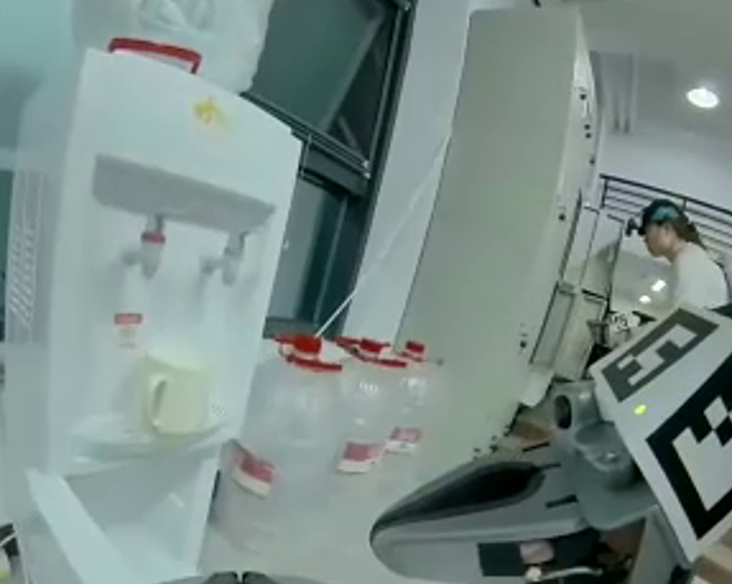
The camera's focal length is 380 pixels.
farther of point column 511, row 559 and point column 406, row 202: Point column 406, row 202
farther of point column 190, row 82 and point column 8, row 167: Point column 8, row 167
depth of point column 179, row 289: 43.2 cm
